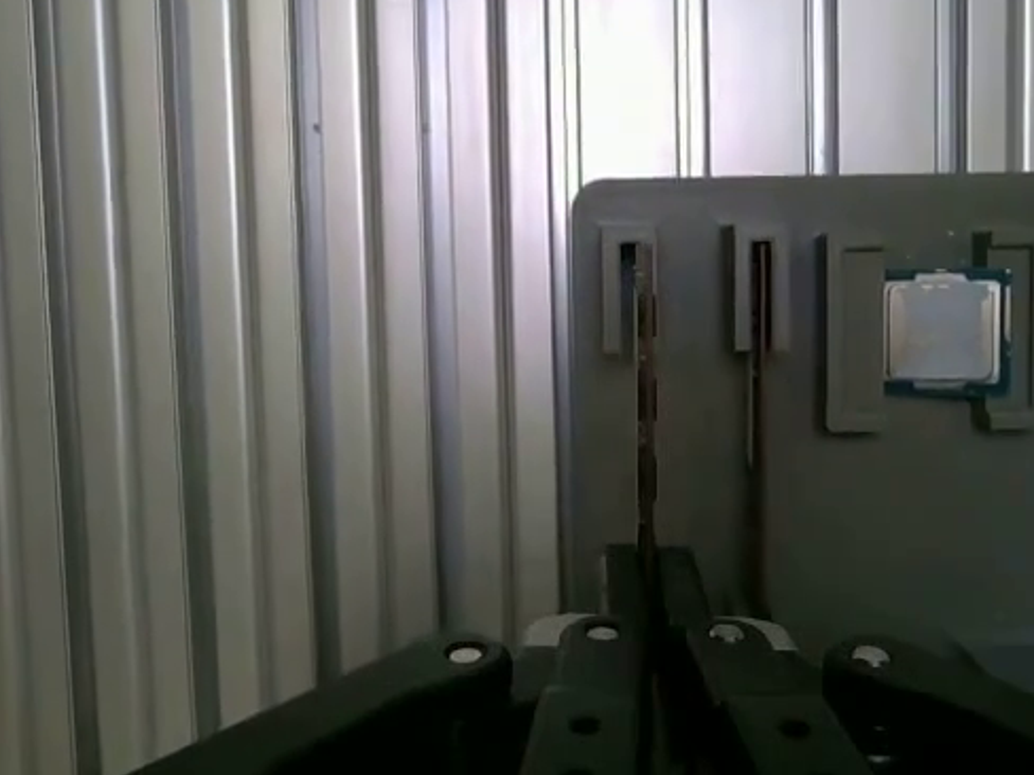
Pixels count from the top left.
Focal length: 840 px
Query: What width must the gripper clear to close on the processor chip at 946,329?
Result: about 3.4 centimetres
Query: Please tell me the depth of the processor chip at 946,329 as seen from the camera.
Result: about 23.9 centimetres
